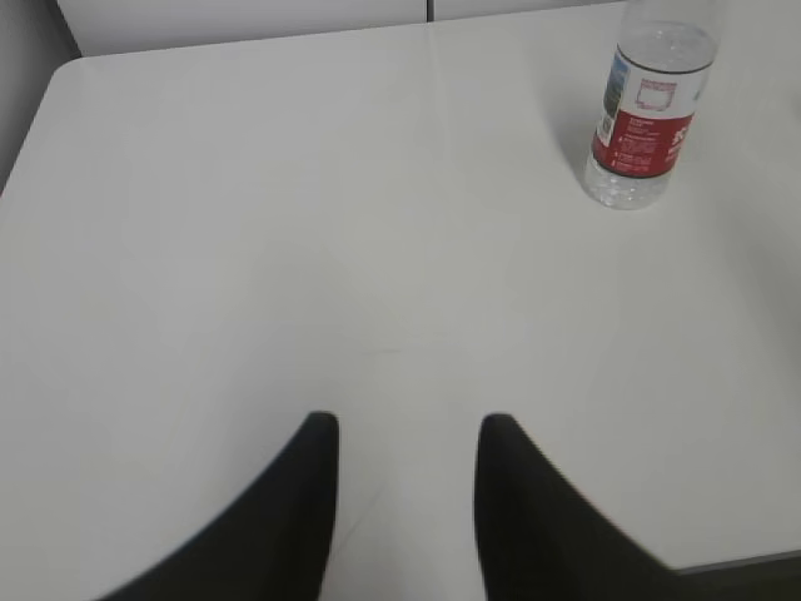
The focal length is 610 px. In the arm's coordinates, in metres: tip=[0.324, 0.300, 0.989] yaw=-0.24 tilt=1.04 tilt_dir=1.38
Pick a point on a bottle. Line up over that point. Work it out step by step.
Bottle: at (666, 53)
Where the gripper would land: below the picture
Error right in the picture ≈ 0.151 m
Error up in the picture ≈ 0.306 m
Picture right, in the arm's axes = (cos(yaw), sin(yaw)) = (cos(-0.24), sin(-0.24)) = (0.971, -0.238)
Picture up, in the arm's axes = (-sin(yaw), cos(yaw)) = (0.238, 0.971)
Move = error right * picture right + error up * picture up = 0.151 * (0.971, -0.238) + 0.306 * (0.238, 0.971) = (0.219, 0.261) m
Goal = tip + move = (0.324, 0.300) + (0.219, 0.261) = (0.543, 0.561) m
Distance to move = sqrt(0.219^2 + 0.261^2) = 0.341 m
Lined up before moving (within 0.02 m)? 0.341 >= 0.02, so no
